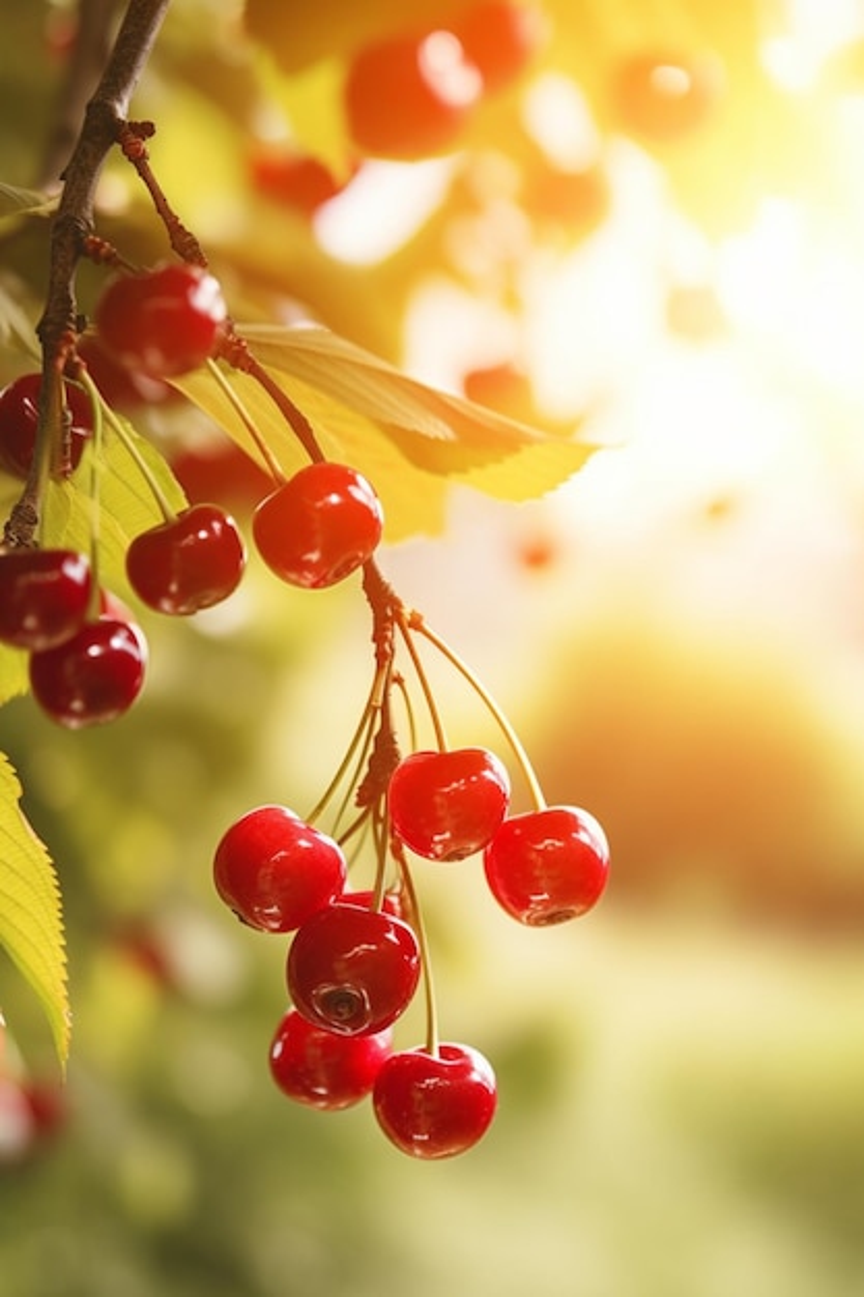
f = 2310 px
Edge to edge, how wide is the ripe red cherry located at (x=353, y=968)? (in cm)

2.2 cm or so.

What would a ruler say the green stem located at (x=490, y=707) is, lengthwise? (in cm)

It comes to about 3.6 cm.

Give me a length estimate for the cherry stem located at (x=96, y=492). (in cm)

It's 3.6 cm long.

